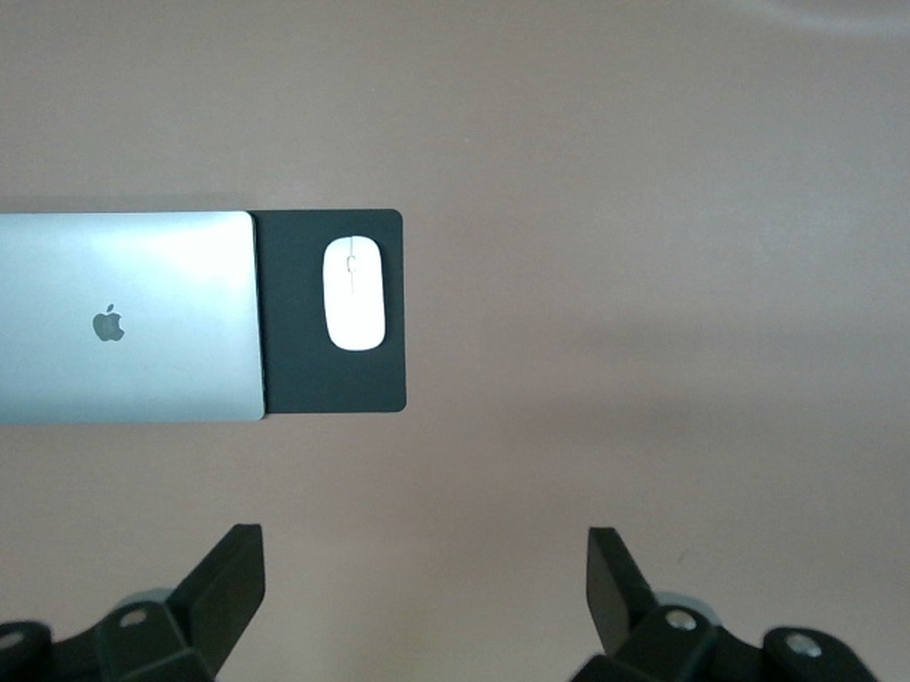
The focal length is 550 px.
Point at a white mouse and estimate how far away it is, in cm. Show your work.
Location: (351, 263)
Edges: (350, 236), (356, 350)
Apparent size = √((356 − 350)² + (350 − 236)²) = 114 px
Actual size ≈ 11.4 cm
Distance from the camera = focal length × actual size ÷ apparent size = 550 × 11.4 ÷ 114 = 55.0 cm
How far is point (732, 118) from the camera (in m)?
0.55
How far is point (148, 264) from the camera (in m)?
0.54
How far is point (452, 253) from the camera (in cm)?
55.9
